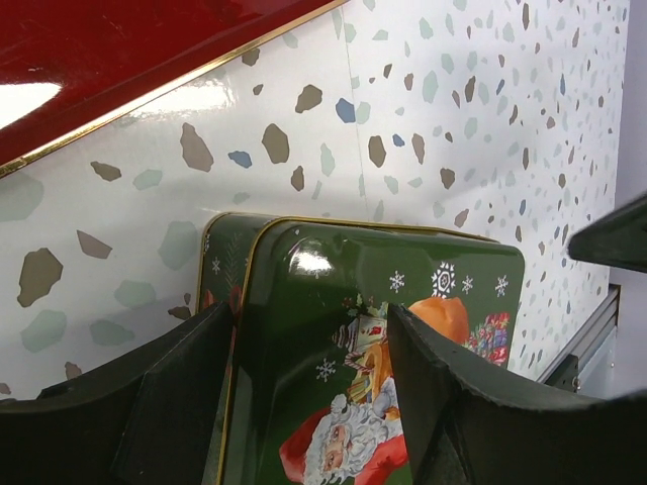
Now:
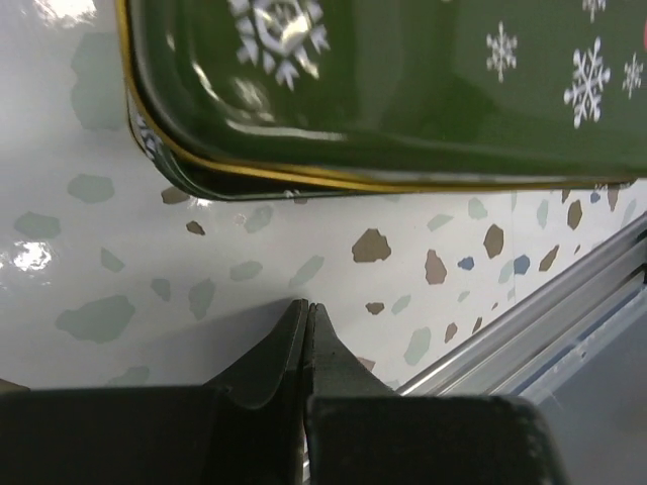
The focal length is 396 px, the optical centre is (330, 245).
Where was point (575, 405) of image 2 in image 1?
out of view
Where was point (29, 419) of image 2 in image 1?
on the gripper
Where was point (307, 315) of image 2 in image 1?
on the gripper
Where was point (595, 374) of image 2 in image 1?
out of view
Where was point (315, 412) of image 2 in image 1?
on the gripper
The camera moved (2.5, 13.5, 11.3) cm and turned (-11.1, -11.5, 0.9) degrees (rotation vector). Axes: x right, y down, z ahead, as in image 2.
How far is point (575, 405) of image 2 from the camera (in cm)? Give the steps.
Same point in image 1: out of view, so can't triangulate
Depth: about 30.0 cm
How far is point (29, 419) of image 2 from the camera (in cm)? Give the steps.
Same point in image 1: it moves with the camera, so can't triangulate
Depth: about 3.2 cm
